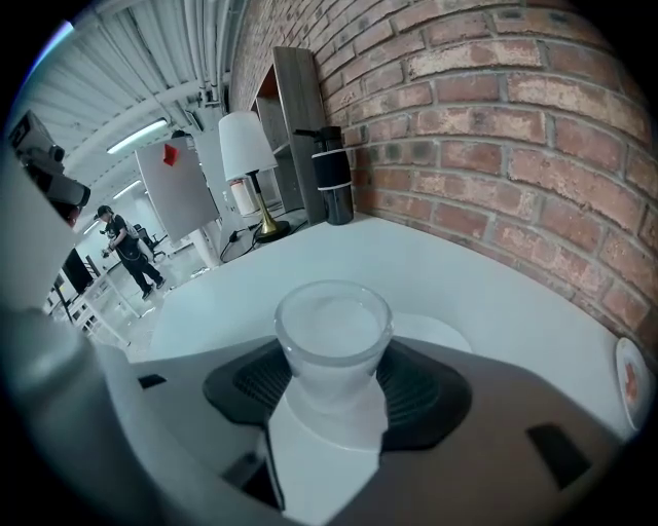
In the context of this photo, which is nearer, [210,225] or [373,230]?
[373,230]

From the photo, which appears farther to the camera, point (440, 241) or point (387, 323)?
point (440, 241)

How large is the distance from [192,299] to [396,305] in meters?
0.387

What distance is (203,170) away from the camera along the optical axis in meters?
1.042

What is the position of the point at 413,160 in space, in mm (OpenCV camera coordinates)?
(168, -208, 267)

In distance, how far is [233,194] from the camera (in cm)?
83.7

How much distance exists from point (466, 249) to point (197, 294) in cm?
56.4

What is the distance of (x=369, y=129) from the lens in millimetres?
310

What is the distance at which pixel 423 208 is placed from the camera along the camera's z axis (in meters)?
0.301

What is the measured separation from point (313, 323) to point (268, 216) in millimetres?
478

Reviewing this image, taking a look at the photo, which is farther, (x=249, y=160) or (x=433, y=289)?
(x=249, y=160)

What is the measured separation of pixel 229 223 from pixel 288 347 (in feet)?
3.135

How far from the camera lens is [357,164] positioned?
0.405m

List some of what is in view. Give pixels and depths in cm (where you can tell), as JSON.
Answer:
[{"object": "dish", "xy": [439, 331], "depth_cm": 13.2}, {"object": "cup", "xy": [333, 333]}]

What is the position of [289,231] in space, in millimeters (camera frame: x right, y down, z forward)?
(-142, -99, 500)

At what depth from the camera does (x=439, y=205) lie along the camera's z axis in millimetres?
268

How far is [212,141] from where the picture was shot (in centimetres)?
97.6

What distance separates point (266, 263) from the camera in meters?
0.325
